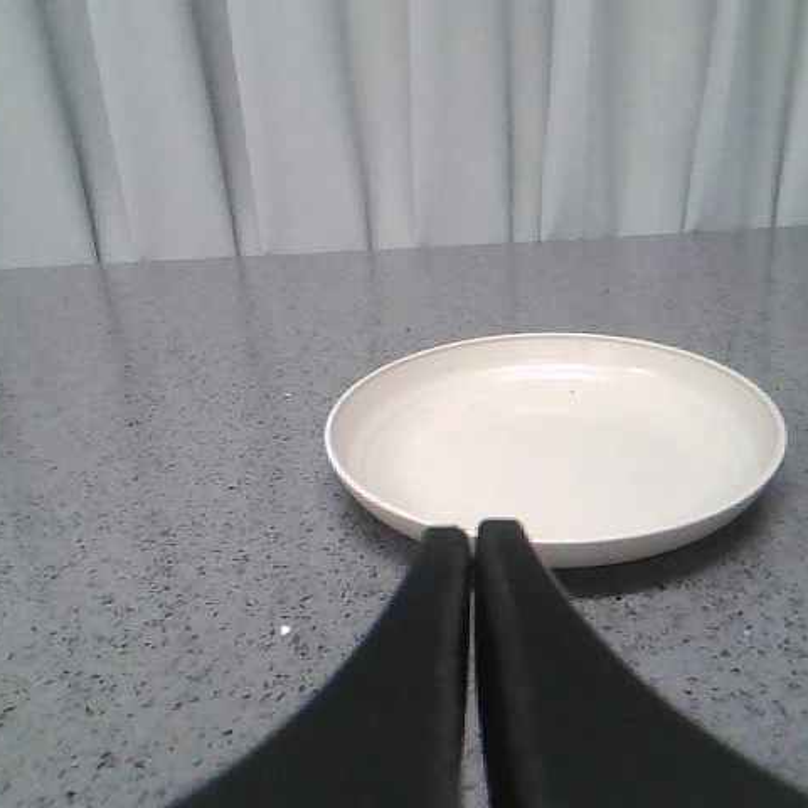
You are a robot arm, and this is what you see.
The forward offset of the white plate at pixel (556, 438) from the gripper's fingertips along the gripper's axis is 254 millimetres.
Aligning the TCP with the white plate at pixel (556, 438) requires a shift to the right.
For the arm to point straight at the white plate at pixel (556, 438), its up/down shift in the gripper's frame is 104 millimetres down.
